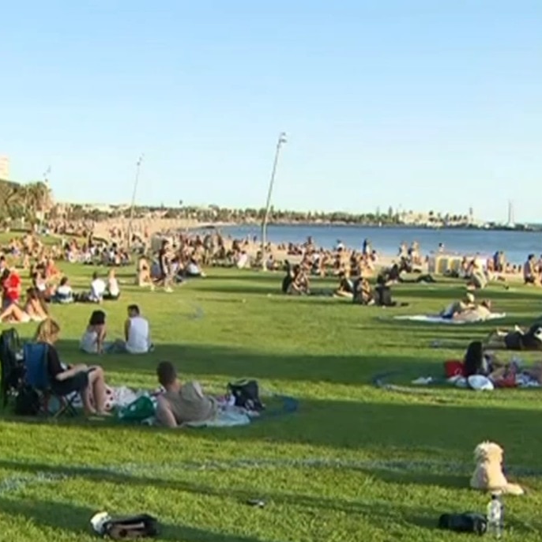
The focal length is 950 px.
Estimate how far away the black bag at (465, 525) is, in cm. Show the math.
Endpoints: (438, 519), (486, 525)
Actual span ≈ 38.7 cm
Span in pixels = √((486 - 438)² + (525 - 519)²) = 48 px
Distance from the camera = focal length · actual span / span in pixels = 950 · 38.7 / 48 = 765.9 cm
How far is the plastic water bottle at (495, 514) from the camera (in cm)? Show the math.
Endpoints: (495, 492), (495, 536)
Actual span ≈ 34.8 cm
Span in pixels = 536 - 492 = 44 px
Distance from the camera = focal length · actual span / span in pixels = 950 · 34.8 / 44 = 751.4 cm
